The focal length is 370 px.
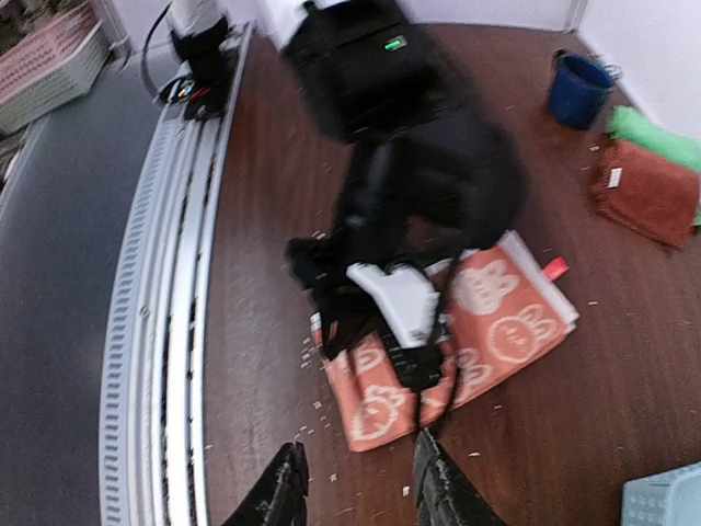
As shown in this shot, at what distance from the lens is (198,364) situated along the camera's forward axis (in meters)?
0.339

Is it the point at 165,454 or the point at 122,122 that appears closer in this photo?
the point at 165,454

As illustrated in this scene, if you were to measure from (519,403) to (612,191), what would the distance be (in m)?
0.285

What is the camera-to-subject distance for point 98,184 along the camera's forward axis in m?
0.458

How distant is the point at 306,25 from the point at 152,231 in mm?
338

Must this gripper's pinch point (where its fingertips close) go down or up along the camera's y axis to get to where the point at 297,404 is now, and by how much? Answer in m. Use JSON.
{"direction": "down", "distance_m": 0.077}

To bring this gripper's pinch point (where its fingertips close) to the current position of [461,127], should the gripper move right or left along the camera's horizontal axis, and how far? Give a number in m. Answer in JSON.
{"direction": "right", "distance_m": 0.055}

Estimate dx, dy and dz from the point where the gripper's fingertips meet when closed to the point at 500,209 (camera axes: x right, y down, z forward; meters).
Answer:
(0.080, -0.083, 0.107)

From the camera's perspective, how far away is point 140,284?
1.243ft

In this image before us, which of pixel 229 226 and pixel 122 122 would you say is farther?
pixel 122 122

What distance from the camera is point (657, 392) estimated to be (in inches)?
11.57

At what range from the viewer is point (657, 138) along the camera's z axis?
39.6 centimetres

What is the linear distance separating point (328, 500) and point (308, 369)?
4.85 inches

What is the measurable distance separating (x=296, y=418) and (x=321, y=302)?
13.1 centimetres

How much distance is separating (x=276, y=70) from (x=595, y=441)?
26.36 inches

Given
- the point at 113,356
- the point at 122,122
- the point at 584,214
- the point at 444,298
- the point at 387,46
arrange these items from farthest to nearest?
the point at 122,122 → the point at 584,214 → the point at 113,356 → the point at 444,298 → the point at 387,46

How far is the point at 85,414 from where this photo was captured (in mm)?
308

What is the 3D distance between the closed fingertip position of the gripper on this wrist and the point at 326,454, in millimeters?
238

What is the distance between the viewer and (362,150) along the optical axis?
24.1cm

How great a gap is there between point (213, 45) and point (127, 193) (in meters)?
0.251

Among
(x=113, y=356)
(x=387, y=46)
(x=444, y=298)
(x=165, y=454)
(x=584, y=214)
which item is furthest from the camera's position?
(x=584, y=214)

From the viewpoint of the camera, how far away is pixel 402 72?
7.84 inches

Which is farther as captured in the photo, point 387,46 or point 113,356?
point 113,356

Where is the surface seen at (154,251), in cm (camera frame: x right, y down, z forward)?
(-23.9, -1.1, 39.8)

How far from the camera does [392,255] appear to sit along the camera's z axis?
0.267 metres

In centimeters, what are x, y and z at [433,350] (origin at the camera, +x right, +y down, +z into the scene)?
(4.9, 5.7, 22.8)

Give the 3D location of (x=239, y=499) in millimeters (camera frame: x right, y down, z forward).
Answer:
(-106, 217, 279)
